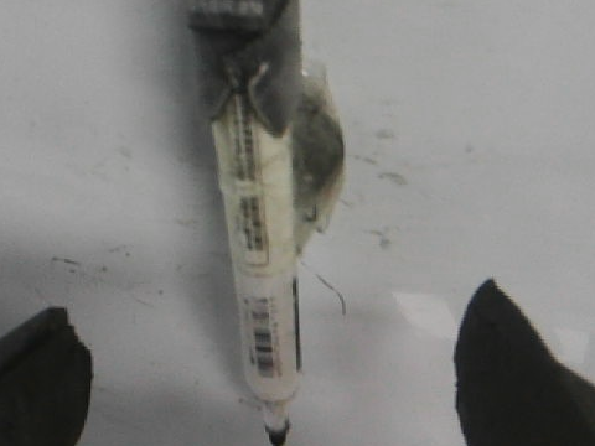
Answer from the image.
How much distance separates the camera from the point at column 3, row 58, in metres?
0.139
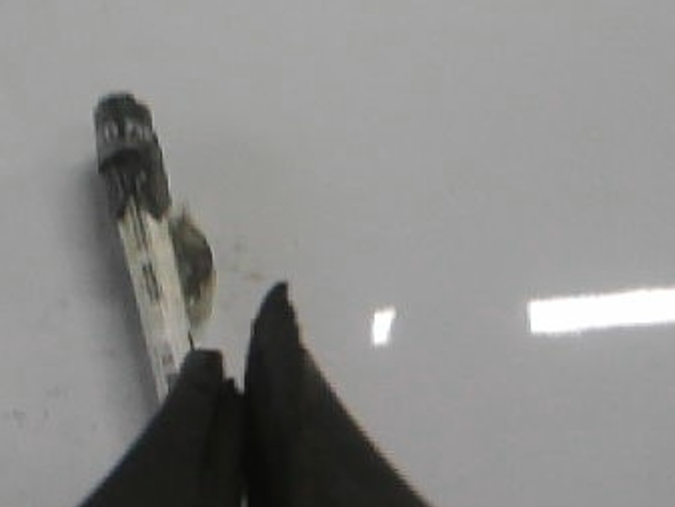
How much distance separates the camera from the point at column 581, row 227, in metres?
0.349
